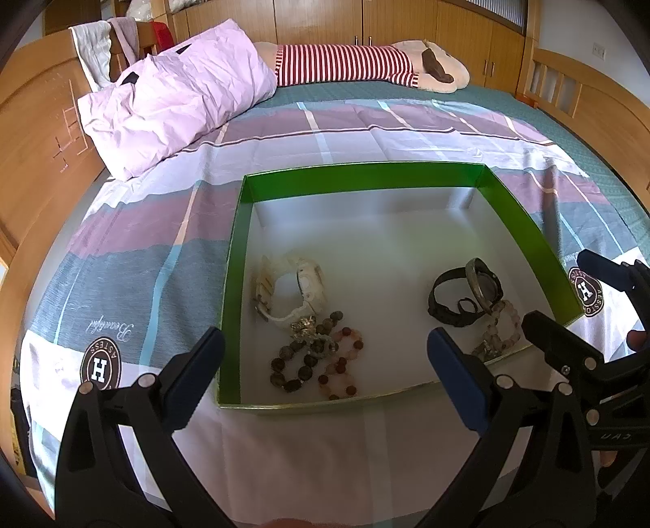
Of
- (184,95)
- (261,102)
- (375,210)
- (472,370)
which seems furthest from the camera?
(261,102)

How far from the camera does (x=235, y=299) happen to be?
16.7cm

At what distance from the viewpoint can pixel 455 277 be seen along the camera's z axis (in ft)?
0.730

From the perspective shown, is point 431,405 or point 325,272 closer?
point 431,405

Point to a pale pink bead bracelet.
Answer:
[501, 330]

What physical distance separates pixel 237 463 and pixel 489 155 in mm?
608

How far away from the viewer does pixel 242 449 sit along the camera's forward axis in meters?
0.142

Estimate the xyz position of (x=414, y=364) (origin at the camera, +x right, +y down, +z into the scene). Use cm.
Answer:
(7.3, 8.7, 18.2)

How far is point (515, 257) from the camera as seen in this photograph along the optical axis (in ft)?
0.696

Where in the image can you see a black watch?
(451, 303)

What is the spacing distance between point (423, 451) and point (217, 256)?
273mm

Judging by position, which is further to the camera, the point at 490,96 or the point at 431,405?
the point at 490,96

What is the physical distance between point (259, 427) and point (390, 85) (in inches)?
39.22

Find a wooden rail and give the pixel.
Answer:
(577, 94)

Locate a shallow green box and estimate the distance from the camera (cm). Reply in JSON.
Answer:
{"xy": [366, 176], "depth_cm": 24.4}

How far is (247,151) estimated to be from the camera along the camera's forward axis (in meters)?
0.412

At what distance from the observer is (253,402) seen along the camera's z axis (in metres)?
0.164

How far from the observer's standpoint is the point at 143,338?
0.647 ft

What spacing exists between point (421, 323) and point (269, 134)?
0.446 m

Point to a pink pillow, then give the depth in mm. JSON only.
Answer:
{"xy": [175, 106], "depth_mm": 399}

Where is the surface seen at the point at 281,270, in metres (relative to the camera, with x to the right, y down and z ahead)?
(-0.041, 0.011, 0.234)

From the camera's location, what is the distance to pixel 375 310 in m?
0.216

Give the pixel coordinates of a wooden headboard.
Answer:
(37, 142)
